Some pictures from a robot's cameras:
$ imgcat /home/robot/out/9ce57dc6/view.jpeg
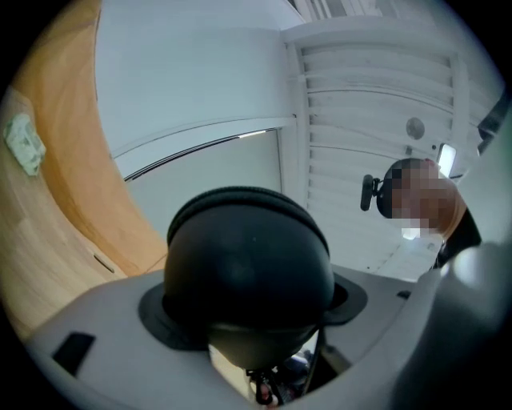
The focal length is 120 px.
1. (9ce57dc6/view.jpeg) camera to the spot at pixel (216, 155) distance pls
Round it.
3 feet
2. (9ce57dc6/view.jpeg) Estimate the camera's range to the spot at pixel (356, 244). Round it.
6 feet
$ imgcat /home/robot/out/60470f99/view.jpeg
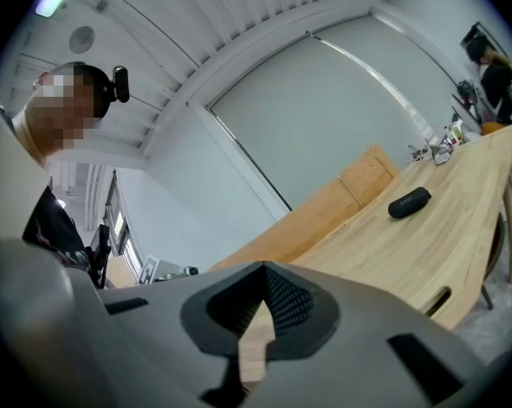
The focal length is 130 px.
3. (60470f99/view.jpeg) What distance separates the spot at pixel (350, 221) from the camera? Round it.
2 feet
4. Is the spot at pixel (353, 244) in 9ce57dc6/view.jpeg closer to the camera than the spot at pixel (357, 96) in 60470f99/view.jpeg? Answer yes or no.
no
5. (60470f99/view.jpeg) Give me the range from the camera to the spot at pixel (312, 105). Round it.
3 feet
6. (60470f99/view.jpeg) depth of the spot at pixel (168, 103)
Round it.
4 feet
